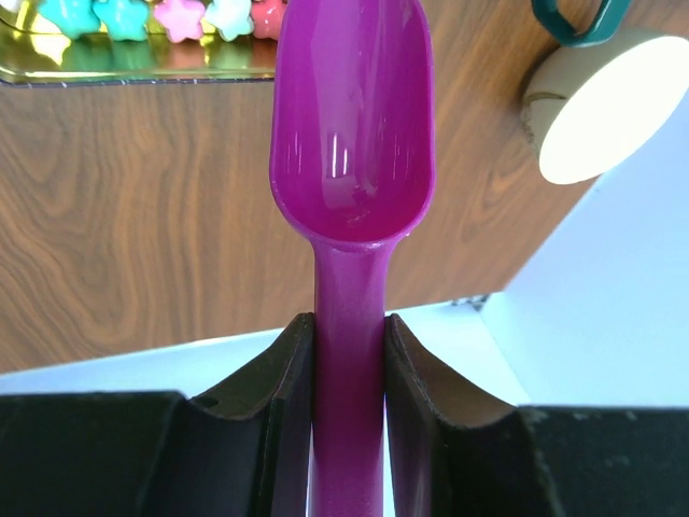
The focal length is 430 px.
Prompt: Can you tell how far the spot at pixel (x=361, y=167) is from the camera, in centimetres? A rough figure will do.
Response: It's roughly 14 centimetres from the lens.

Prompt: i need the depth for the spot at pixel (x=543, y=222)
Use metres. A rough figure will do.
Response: It's 0.52 metres away.

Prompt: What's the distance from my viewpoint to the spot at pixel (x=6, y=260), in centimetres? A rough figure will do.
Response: The spot at pixel (x=6, y=260) sits about 29 centimetres away.

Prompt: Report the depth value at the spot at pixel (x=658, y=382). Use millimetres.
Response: About 446 millimetres from the camera.

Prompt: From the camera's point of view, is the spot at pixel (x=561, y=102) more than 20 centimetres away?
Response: Yes

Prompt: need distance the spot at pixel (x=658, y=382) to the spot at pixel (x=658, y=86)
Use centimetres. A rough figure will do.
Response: 31 centimetres

